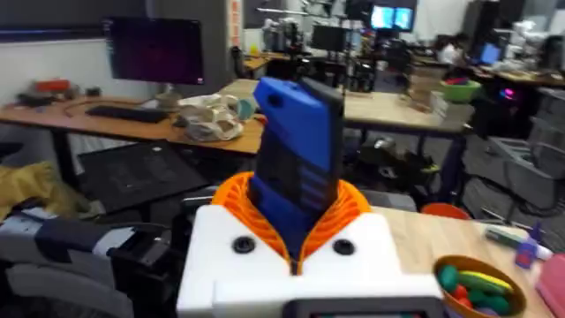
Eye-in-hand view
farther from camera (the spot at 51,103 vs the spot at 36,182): the spot at 51,103
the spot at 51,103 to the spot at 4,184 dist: 2ft
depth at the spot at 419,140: 8ft
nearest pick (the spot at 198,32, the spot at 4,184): the spot at 4,184
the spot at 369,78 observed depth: 9ft
